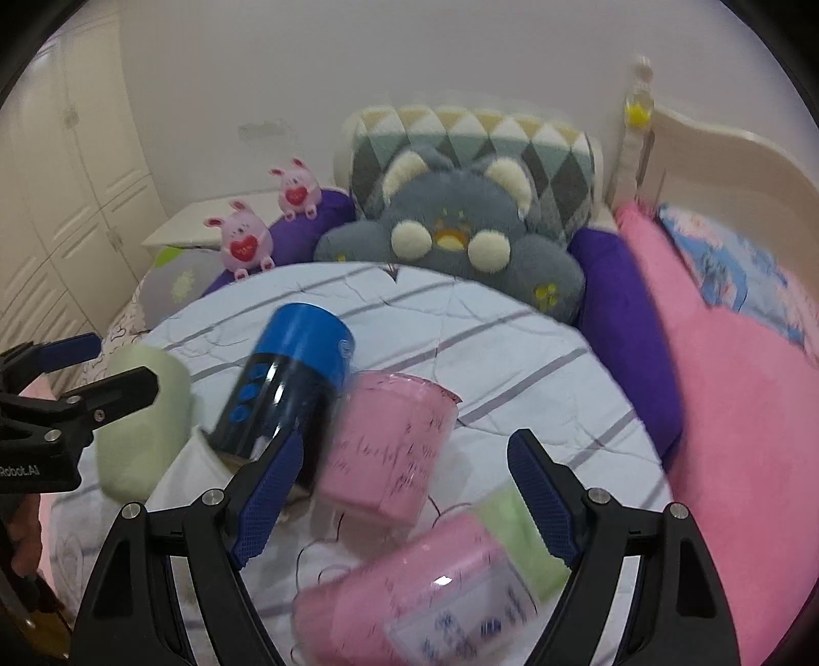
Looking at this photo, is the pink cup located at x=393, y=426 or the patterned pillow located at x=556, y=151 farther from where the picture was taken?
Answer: the patterned pillow
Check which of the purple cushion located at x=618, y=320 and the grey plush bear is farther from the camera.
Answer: the grey plush bear
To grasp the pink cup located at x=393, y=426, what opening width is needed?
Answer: 5.1 centimeters
